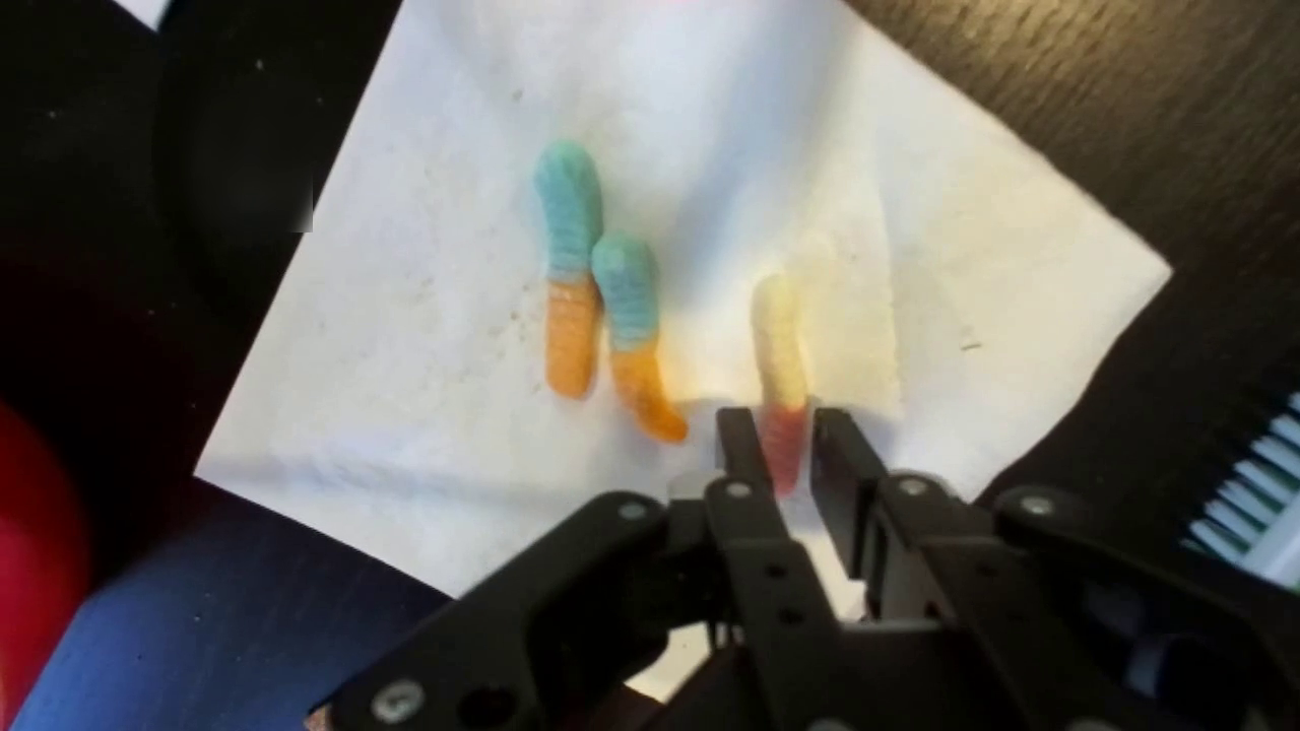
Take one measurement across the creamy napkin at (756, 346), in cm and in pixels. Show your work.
Real span ≈ 17.0 cm
Opposite edges: (337, 161), (1012, 460)
Span in pixels = √((1012 - 337)² + (460 - 161)²) = 738 px
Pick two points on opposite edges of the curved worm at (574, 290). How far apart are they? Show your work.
Real span ≈ 5.7 cm
Opposite edges: (565, 141), (581, 395)
Span in pixels = √((581 - 565)² + (395 - 141)²) = 255 px
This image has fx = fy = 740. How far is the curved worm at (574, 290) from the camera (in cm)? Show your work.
Distance = focal length · real span / span in pixels = 740 · 5.7 / 255 = 16.5 cm
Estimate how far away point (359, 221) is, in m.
0.160
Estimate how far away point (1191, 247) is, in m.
0.162
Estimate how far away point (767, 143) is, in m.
0.154
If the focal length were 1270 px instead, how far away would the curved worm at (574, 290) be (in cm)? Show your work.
Distance = focal length · real span / span in pixels = 1270 · 5.7 / 255 = 28.4 cm
